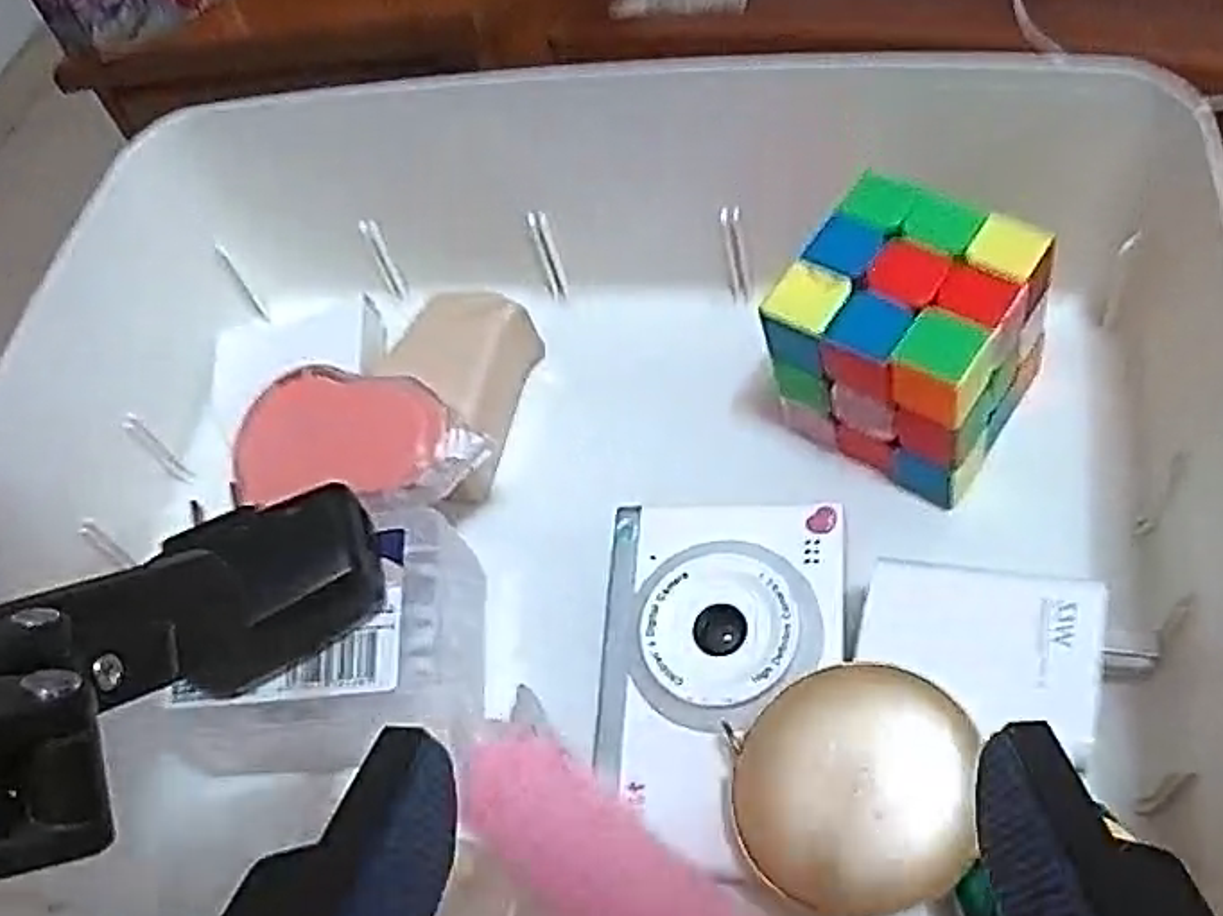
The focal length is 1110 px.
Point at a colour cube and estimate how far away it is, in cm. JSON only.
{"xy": [906, 316], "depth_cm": 25.6}
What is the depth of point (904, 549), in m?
0.285
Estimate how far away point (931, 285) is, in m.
0.259
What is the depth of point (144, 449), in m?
0.315
